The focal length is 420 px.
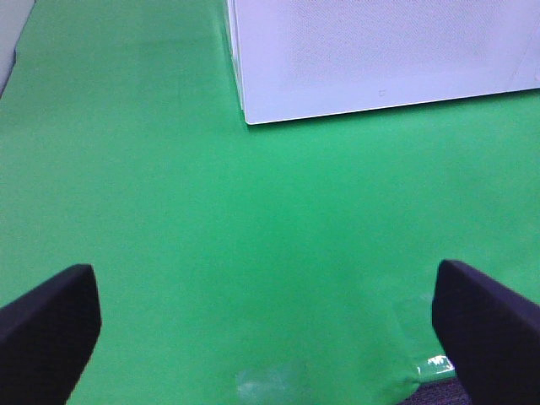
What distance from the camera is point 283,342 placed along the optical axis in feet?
1.167

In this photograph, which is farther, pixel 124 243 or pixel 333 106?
pixel 333 106

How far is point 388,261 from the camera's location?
404 millimetres

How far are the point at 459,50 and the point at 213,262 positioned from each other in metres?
0.373

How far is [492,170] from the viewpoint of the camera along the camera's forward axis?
478 mm

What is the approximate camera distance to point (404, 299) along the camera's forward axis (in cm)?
37.8

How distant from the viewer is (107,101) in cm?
59.8

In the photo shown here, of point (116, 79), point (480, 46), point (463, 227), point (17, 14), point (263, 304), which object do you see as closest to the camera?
point (263, 304)

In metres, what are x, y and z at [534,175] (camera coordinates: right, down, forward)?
(0.298, -0.009, 0.471)

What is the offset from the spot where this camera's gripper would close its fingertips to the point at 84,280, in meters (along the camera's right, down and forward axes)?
(-0.048, -0.006, -0.010)

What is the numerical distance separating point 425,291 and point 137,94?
1.516 ft

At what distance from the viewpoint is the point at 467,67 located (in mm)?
515

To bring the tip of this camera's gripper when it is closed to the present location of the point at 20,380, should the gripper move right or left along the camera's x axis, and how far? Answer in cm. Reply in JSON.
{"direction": "left", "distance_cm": 5.0}

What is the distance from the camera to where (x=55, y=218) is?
1.503 feet

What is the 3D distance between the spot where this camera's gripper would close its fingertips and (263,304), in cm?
27.0

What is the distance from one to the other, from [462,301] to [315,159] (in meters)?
0.401

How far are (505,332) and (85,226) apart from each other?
436mm

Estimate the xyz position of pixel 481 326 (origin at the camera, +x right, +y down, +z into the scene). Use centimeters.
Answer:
(5.0, 3.3, 9.9)

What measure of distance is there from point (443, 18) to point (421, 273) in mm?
276

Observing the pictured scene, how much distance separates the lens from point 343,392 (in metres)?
0.328

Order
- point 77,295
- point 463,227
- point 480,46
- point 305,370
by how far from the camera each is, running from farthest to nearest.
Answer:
point 480,46
point 463,227
point 305,370
point 77,295

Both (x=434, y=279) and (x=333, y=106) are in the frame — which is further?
(x=333, y=106)

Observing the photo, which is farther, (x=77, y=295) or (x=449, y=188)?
(x=449, y=188)

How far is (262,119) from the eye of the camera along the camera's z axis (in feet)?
1.728

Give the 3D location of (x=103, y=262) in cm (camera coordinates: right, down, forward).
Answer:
(-16.4, 7.8, 41.7)

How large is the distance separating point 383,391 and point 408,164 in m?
0.258

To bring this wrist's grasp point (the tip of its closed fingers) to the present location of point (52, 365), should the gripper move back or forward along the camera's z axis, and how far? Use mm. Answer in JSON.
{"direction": "back", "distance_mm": 24}
